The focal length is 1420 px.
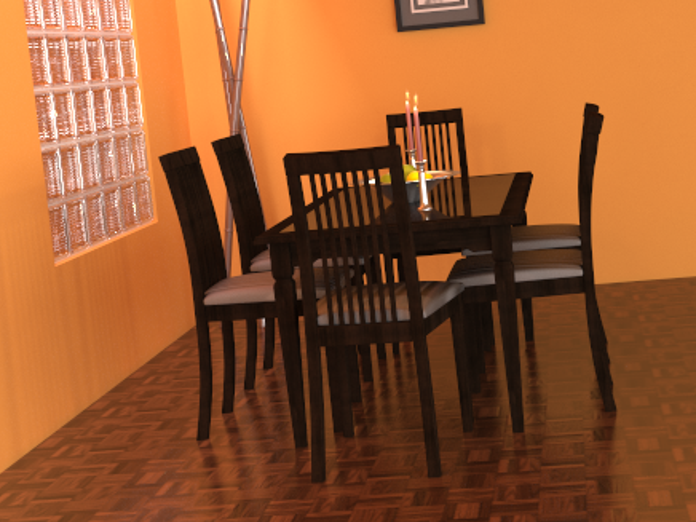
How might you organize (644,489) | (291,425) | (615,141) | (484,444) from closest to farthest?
(644,489), (484,444), (291,425), (615,141)

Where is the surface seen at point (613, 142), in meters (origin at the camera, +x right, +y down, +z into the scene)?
(1.09, -0.48, 5.71)

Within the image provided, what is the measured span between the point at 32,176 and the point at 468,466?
1.64 metres

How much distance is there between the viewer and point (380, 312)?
11.2 ft

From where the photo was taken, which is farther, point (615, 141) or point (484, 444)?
point (615, 141)

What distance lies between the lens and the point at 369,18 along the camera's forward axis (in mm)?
5781

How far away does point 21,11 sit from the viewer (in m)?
4.25

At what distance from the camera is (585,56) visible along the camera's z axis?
18.6 ft

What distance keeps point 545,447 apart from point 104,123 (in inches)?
85.4

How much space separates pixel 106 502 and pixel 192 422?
0.72 meters

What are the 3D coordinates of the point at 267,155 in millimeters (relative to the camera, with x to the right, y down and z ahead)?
(-333, -441, 5931)

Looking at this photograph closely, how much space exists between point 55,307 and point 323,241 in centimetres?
127

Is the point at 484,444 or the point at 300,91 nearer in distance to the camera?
the point at 484,444

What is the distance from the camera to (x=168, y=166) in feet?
12.8

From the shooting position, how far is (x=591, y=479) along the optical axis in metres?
3.25

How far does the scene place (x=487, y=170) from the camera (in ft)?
19.0

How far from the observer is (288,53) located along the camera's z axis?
5854 millimetres

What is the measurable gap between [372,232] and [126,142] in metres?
2.05

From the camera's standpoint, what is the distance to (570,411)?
3.86 metres

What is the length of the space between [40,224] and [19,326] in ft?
1.17

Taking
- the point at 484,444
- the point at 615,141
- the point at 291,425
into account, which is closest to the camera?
the point at 484,444

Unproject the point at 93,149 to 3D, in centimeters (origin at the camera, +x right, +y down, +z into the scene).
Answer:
(-85, -38, 484)
